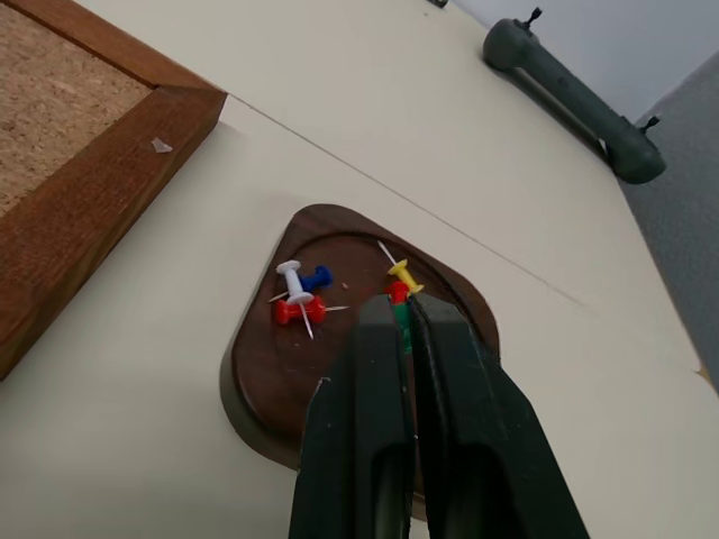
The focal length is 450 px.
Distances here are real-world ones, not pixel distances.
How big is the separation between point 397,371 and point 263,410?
6.6cm

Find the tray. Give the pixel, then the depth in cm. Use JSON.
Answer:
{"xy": [271, 383], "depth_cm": 12.6}

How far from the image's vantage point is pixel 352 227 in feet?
0.60

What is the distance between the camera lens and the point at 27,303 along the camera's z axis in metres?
0.10

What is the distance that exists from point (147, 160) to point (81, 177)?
0.02 m

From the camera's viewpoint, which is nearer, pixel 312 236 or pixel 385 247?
pixel 312 236

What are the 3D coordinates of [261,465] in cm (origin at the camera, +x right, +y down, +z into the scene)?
(-2.5, 5.3, 11.9)

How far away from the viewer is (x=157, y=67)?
0.17 m

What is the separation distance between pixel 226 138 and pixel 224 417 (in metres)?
0.12

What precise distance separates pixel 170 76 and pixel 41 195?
0.08 metres

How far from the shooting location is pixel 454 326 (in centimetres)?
7.6

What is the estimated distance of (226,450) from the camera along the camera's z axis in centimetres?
11.6

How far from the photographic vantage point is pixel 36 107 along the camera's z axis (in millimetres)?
134

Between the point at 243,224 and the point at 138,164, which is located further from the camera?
the point at 243,224

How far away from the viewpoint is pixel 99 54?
15.9 centimetres

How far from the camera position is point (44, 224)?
0.368 ft

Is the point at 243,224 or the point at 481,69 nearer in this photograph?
the point at 243,224

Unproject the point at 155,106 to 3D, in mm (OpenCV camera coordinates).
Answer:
(-71, -60, 159)

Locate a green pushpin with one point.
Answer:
(401, 318)
